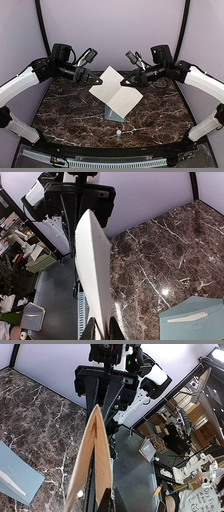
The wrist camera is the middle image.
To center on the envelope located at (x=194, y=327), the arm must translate right.
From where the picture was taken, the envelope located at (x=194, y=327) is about 26 cm away.
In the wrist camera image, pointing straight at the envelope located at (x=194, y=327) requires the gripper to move down.
